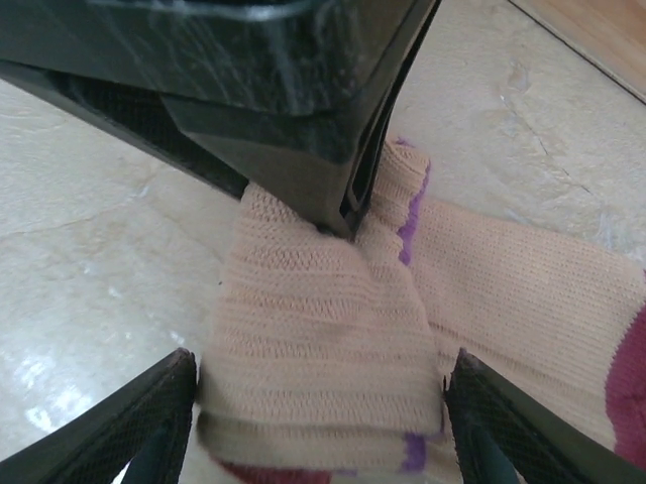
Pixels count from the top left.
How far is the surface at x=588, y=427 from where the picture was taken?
120 mm
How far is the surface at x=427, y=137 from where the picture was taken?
149 mm
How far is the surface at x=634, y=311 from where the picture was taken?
127 mm
